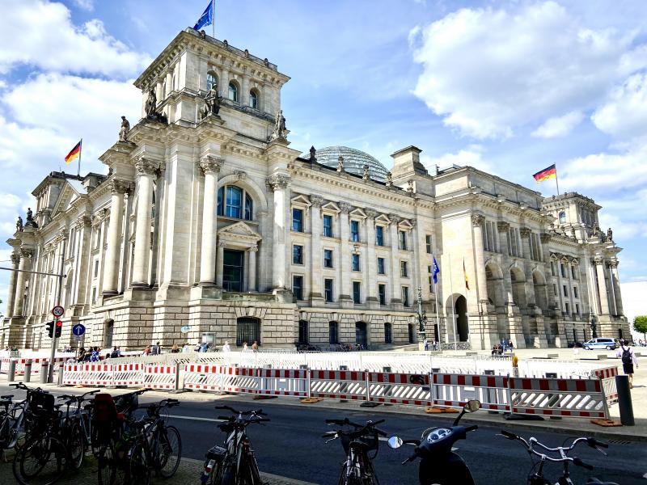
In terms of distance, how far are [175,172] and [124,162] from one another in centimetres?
780

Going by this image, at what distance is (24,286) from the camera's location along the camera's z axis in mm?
68938

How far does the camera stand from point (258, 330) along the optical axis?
1431 inches

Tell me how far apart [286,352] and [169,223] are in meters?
13.3

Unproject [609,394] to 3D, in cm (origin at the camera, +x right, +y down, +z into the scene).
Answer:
(874, 464, 1401)

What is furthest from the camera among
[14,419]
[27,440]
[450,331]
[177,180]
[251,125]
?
[450,331]

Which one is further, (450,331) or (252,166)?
(450,331)

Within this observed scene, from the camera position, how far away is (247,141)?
40.0 meters

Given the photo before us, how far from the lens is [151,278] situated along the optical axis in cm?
3544

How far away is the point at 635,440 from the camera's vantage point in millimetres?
10000

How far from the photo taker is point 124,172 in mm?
40594

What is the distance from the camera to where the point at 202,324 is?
107 ft

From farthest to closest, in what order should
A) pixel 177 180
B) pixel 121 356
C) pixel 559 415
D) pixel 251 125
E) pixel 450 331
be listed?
1. pixel 450 331
2. pixel 251 125
3. pixel 177 180
4. pixel 121 356
5. pixel 559 415

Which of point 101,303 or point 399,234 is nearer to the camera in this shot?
point 101,303

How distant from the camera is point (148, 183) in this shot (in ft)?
120

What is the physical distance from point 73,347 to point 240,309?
63.6 feet

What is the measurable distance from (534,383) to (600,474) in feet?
16.5

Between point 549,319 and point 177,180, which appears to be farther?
point 549,319

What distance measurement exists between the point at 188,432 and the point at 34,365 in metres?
32.7

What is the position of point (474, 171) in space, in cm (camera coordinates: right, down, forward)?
(1848, -867, 5612)

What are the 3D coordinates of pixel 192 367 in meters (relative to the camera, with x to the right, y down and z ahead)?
(-5.57, 5.33, 19.55)

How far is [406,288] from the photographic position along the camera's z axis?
5312 cm

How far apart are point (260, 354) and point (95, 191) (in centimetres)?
3397
